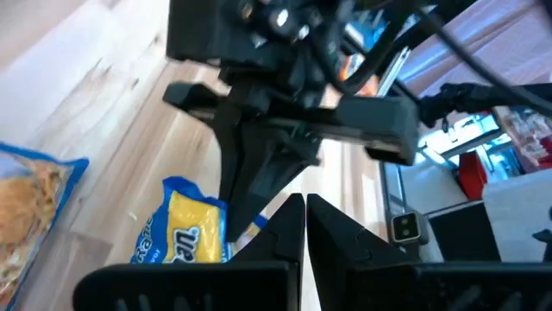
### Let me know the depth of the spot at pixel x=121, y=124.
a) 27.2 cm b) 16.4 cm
a

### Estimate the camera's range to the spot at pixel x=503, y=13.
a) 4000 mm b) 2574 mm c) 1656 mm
b

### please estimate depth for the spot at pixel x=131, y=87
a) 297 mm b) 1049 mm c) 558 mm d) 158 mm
a

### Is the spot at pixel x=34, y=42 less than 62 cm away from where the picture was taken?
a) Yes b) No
a

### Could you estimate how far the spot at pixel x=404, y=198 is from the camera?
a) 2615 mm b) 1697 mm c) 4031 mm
a

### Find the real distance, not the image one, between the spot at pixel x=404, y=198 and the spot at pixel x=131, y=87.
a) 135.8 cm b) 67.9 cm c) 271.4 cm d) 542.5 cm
c

